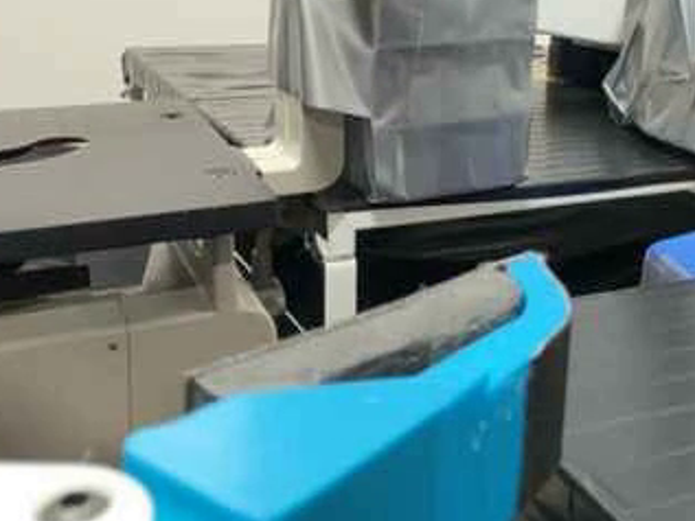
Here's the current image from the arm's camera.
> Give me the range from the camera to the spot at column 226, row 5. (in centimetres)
It's about 113.7 centimetres away.
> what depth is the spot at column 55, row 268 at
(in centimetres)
I'd estimate 41.3 centimetres.
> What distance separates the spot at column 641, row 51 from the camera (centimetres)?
The spot at column 641, row 51 sits about 55.0 centimetres away.
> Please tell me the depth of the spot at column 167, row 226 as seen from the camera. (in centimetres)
I'd estimate 34.8 centimetres.
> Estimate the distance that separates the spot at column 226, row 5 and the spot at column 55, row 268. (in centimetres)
Straight line: 78.7 centimetres.
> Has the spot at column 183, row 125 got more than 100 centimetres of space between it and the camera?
no
